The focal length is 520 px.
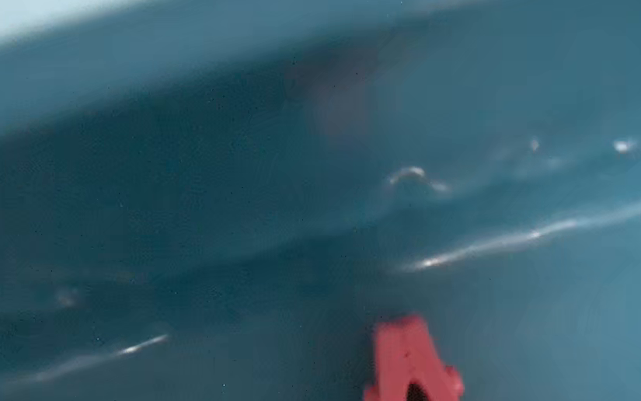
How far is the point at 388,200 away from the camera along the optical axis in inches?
3.65

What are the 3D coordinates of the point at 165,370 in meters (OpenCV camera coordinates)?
(-0.028, 0.029, 0.092)

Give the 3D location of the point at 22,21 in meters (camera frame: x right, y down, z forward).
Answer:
(-0.055, -0.029, 0.105)

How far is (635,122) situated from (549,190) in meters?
0.017

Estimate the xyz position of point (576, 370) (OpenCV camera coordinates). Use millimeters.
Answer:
(46, 29, 89)

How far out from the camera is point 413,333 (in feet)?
0.280

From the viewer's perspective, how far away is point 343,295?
93 millimetres

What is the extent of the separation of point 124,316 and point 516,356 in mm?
70

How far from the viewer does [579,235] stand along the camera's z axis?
0.092 metres

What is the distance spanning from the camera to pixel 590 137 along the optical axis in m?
0.092

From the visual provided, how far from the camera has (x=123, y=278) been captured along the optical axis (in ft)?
0.297

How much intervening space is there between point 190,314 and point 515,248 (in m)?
0.059

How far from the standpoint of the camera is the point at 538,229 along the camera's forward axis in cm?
9.2

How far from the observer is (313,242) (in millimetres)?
93

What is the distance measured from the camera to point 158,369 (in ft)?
0.300

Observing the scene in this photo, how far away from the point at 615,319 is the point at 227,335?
2.76 inches
